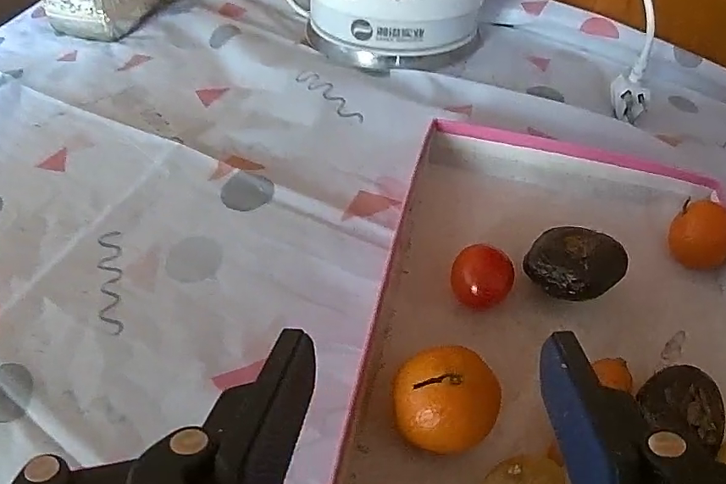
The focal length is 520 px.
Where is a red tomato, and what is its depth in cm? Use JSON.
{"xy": [482, 276], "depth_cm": 22.5}
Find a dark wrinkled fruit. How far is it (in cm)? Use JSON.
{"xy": [576, 260], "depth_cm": 23.1}
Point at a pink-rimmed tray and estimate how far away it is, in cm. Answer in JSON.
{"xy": [420, 170], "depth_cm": 27.3}
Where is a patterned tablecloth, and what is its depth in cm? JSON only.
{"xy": [90, 164], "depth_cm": 28.5}
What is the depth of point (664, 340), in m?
0.232
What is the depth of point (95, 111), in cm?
32.7
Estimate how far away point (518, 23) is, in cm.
47.6
